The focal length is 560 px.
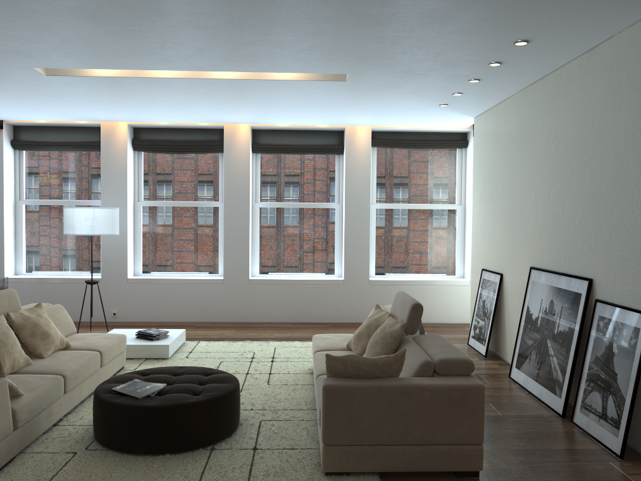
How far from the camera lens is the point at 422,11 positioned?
3785mm

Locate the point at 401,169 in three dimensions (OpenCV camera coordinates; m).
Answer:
(1.30, -1.14, 8.98)

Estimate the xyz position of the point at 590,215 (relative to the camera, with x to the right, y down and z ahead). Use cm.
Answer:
(219, -20, 454)

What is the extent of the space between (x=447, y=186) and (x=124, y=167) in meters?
5.03

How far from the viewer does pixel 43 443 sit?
153 inches

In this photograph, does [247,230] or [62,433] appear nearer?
[62,433]

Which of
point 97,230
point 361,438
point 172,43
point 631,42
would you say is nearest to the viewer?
point 361,438

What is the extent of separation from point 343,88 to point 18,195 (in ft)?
18.8

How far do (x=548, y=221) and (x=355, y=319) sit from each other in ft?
13.0

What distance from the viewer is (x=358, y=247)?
8.62 m

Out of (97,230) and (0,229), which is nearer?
(97,230)

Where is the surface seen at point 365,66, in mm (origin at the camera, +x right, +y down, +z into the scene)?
(412, -1594, 5149)

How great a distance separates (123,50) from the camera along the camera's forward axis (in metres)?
4.74

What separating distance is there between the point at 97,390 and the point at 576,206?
13.4 feet

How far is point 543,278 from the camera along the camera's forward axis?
5.34 metres

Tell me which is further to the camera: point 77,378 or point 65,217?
point 65,217

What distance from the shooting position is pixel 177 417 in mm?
3711

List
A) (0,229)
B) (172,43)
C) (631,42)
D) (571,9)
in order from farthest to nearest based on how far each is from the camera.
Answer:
(0,229) → (172,43) → (631,42) → (571,9)

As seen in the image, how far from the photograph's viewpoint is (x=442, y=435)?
3.43 metres

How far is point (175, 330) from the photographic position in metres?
7.06

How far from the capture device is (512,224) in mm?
6209

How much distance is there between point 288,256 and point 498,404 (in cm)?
468

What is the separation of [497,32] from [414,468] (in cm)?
313
